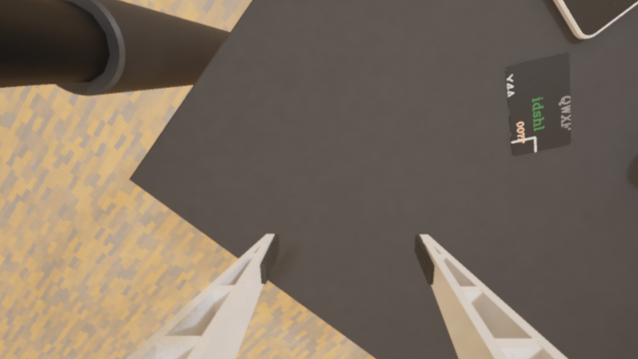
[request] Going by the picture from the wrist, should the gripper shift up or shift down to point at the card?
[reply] Up.
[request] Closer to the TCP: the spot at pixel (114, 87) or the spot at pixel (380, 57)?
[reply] The spot at pixel (380, 57).
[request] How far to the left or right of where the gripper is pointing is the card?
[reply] Right: 17.8cm.
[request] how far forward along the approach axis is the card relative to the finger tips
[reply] Roughly 14.3cm.
